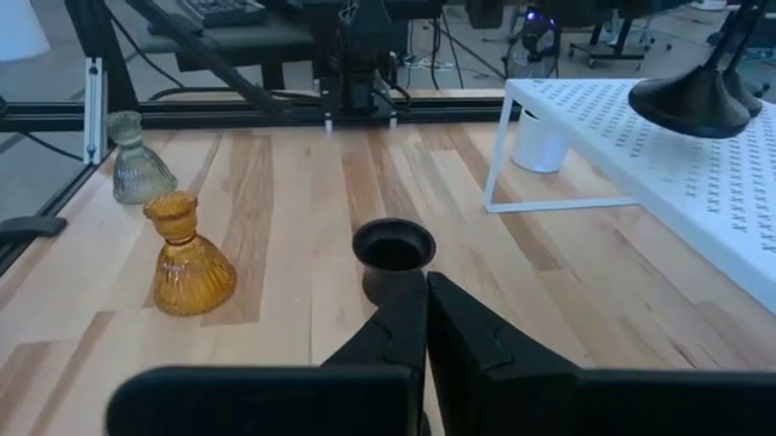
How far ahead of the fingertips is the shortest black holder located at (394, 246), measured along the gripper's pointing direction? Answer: The shortest black holder located at (394, 246): 5.0 cm.
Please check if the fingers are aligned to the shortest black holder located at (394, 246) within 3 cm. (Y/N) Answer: Y.
